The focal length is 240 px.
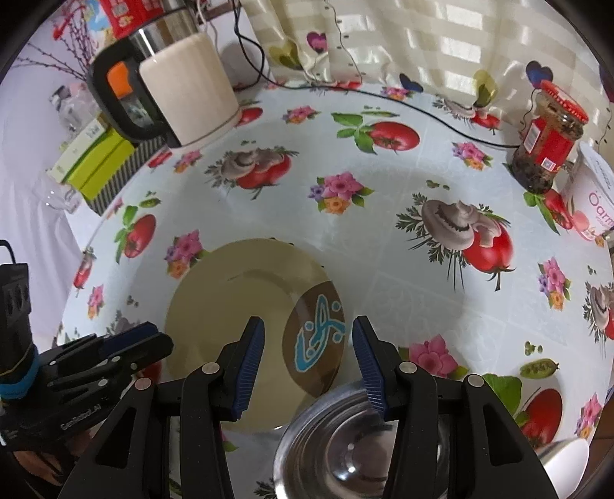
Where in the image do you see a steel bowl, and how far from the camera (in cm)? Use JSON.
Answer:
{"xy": [345, 445], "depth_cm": 12.2}

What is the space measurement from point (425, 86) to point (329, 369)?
1.330 feet

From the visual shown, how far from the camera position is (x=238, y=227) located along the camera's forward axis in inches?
8.78

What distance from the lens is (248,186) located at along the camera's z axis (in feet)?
0.807

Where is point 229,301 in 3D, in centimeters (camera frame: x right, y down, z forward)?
(-6.2, 3.3, 18.2)

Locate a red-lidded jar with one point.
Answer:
[549, 150]

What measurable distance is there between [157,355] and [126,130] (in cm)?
28.2

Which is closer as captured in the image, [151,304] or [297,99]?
[151,304]

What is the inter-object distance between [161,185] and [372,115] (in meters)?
0.319

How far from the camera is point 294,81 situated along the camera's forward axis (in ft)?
1.157

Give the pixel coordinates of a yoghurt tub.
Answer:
(595, 200)

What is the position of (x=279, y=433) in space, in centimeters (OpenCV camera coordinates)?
(-2.0, 12.5, 13.7)

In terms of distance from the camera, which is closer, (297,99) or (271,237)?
(271,237)

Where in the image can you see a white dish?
(564,461)

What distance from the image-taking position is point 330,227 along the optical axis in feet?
0.663

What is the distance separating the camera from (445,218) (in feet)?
0.607

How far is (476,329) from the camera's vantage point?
0.140 m

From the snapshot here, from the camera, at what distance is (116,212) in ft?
0.985

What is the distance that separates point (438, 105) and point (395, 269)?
11.66 inches

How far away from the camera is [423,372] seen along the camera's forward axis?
0.072 meters

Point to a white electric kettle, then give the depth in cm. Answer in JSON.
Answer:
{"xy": [184, 88], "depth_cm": 22.9}
